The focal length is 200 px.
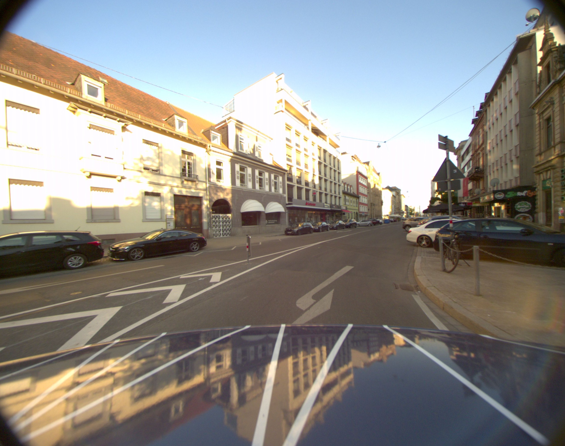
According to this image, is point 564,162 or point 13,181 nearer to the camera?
point 13,181

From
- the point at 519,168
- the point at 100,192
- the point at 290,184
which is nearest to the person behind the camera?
the point at 100,192

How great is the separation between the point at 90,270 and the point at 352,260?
10.6m

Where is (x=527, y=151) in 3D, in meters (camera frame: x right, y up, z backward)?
(20.65, 6.27, -16.78)

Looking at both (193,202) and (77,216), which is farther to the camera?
(193,202)

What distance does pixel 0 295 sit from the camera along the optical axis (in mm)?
5208

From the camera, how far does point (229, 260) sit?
9.12 meters

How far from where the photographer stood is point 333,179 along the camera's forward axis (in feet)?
140

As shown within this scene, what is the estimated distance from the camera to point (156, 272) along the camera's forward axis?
7.18m

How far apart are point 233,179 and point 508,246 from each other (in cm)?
1905

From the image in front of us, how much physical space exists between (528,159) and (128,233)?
31451 millimetres

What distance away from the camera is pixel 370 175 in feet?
234

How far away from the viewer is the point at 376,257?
8685 millimetres

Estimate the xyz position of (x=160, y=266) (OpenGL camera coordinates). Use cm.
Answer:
(-512, -172, -826)

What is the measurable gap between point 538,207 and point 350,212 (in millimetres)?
28671

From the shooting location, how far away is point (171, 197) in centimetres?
1494

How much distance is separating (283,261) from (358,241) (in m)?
8.77

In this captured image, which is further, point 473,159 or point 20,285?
point 473,159

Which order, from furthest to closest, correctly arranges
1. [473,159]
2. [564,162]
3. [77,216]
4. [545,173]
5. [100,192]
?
1. [473,159]
2. [545,173]
3. [564,162]
4. [100,192]
5. [77,216]

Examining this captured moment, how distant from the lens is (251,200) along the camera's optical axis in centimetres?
2167

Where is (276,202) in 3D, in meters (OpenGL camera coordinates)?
(-0.86, 2.93, -25.83)

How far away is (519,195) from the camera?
16.8 meters

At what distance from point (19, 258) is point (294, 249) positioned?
35.2 feet
